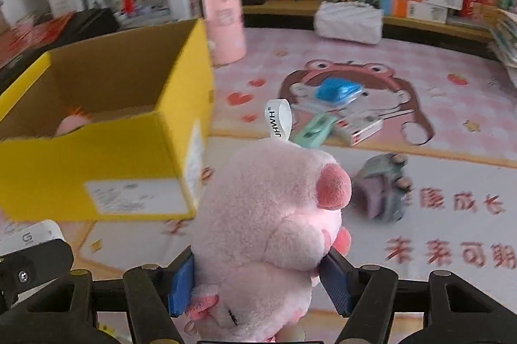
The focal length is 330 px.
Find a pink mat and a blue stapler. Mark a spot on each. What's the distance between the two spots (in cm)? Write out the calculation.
Pink mat: at (444, 151), depth: about 33.5 cm
Blue stapler: at (337, 91), depth: about 39.8 cm
Offset across the image: about 14.1 cm
Depth offset = 39.8 - 33.5 = 6.3 cm
Total distance = sqrt(offset across the image^2 + depth offset^2) = sqrt(14.1^2 + 6.3^2) = 15.4 cm
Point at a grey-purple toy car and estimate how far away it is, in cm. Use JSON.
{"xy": [380, 185], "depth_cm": 26.0}
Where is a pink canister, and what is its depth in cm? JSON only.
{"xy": [221, 12], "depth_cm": 45.5}
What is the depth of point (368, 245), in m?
0.262
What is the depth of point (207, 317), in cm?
12.1
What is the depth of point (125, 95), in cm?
42.9
